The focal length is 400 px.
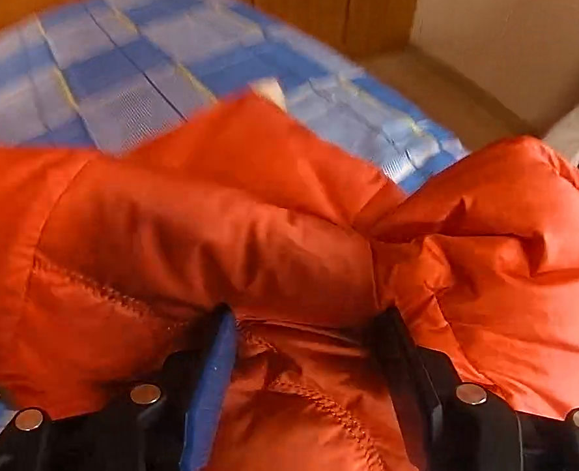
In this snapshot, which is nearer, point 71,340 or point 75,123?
point 71,340

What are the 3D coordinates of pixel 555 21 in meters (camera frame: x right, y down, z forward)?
(0.865, -0.698, 0.979)

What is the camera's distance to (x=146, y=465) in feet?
0.21

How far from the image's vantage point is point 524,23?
3.554 feet

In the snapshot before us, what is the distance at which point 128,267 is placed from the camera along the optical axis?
122 mm

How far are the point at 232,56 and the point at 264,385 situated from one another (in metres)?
0.54

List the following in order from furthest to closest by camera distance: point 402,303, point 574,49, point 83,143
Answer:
point 574,49 > point 83,143 > point 402,303

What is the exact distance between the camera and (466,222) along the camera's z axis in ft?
0.40

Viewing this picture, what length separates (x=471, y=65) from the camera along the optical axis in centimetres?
137.3

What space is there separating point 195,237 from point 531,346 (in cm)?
11.1

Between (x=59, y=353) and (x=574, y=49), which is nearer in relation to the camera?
(x=59, y=353)

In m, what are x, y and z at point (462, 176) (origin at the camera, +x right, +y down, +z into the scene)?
(0.060, -0.020, 0.131)

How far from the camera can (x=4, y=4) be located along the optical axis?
2.074ft

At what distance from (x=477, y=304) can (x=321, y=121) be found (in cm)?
39.2

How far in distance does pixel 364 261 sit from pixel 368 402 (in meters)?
0.04

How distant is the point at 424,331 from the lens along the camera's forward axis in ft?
0.38

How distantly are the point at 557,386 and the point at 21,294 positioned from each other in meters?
0.19

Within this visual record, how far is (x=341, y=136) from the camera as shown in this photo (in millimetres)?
455

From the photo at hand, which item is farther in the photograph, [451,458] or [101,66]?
[101,66]

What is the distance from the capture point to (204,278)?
123mm

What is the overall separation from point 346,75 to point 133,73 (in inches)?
12.06

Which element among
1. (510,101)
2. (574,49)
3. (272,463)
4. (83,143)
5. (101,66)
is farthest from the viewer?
(510,101)

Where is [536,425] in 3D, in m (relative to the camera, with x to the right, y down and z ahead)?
(0.053, 0.042, 0.069)
